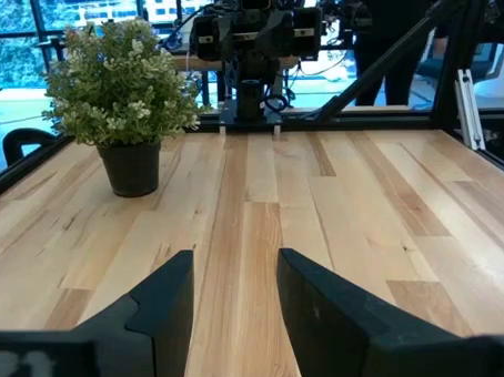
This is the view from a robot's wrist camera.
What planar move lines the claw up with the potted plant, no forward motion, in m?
0.105 left / 0.035 up

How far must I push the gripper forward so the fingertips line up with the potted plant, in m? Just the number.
0.314

